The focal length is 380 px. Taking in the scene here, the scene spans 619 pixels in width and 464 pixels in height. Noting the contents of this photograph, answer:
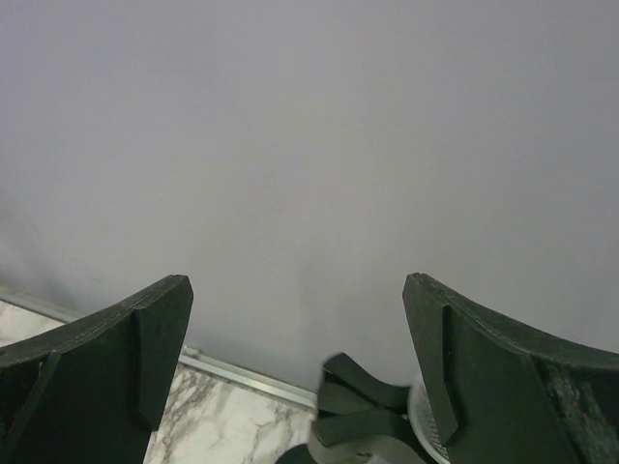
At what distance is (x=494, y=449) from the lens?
0.260 feet

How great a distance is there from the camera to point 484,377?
82 mm

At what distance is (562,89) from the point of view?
20.1cm

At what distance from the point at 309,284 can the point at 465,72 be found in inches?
9.35

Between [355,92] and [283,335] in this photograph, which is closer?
[355,92]

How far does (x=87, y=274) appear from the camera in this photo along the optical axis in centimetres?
50.3

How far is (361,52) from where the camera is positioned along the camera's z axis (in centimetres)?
21.7

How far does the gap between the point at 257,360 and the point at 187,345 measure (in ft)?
0.39

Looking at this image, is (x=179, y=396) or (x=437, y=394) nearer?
(x=437, y=394)

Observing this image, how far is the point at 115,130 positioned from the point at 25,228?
0.26m

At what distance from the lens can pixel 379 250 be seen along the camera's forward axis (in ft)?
1.04

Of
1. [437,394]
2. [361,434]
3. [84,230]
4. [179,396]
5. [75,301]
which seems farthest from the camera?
[75,301]

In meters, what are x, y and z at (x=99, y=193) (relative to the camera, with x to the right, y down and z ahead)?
(-0.210, -0.040, 0.372)

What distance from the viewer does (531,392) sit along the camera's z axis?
65mm

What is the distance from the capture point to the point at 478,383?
0.09 meters

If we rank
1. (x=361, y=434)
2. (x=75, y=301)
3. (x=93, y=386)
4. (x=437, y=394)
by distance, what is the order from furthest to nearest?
(x=75, y=301) → (x=361, y=434) → (x=437, y=394) → (x=93, y=386)

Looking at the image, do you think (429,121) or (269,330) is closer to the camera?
(429,121)

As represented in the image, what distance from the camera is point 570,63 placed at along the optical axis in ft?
0.63

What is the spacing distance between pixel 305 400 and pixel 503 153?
0.41 metres

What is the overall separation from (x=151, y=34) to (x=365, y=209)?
0.616ft

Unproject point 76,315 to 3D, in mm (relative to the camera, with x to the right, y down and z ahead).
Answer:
(-355, 123, 568)

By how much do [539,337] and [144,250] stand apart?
0.41 m

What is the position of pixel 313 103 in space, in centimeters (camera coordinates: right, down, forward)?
(0.1, -8.4, 24.5)
